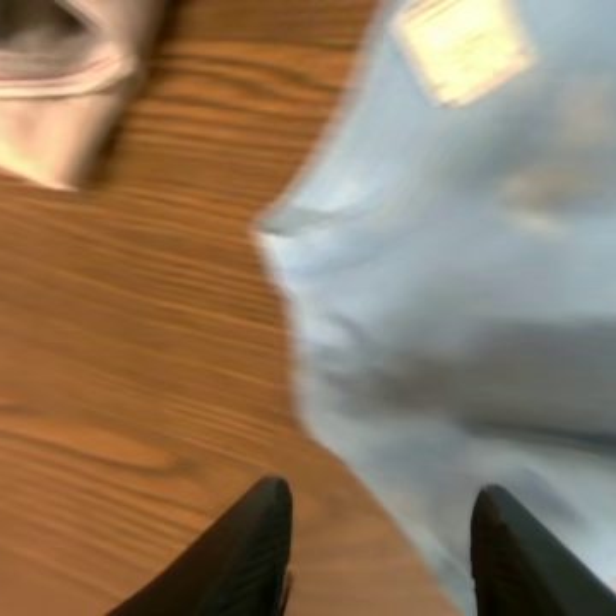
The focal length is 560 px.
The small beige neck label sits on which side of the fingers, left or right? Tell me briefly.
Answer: The small beige neck label lies to the gripper's right.
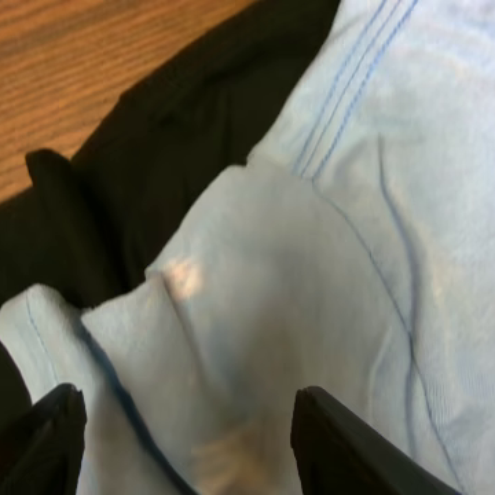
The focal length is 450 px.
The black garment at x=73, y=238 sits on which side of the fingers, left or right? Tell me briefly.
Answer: The black garment at x=73, y=238 lies to the gripper's left.
